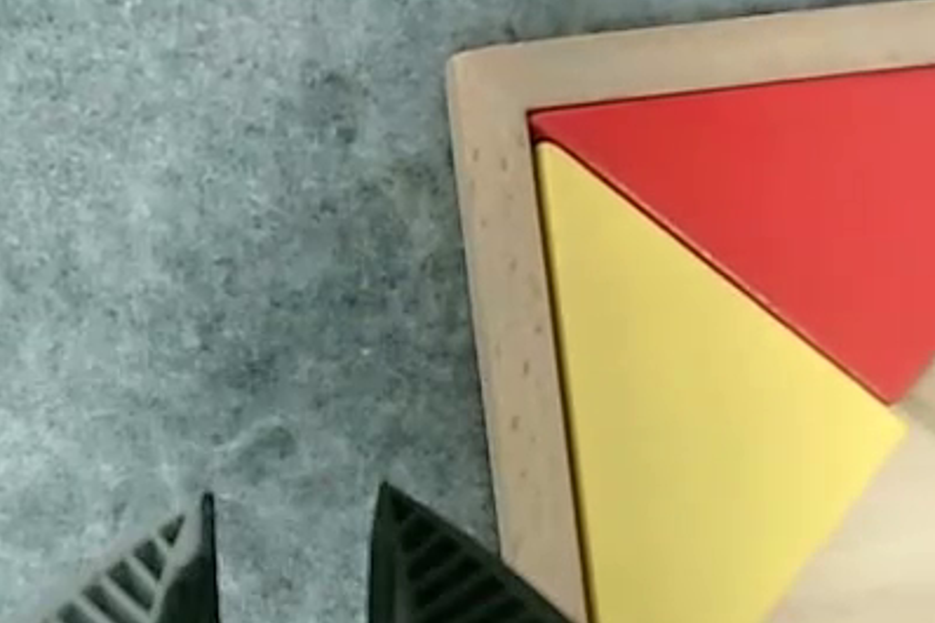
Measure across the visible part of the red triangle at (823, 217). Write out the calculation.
True span ≈ 4.3 cm
Edges: (808, 78), (841, 368)
Apparent span = √((841 - 808)² + (368 - 78)²) = 292 px
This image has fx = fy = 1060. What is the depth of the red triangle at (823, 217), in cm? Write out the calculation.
Depth = focal length · true span / apparent span = 1060 · 4.3 / 292 = 15.6 cm
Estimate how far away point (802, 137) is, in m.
0.157
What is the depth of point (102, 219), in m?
0.161
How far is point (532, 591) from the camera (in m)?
0.104
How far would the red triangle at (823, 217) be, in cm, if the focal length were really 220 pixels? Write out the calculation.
Depth = focal length · true span / apparent span = 220 · 4.3 / 292 = 3.2 cm
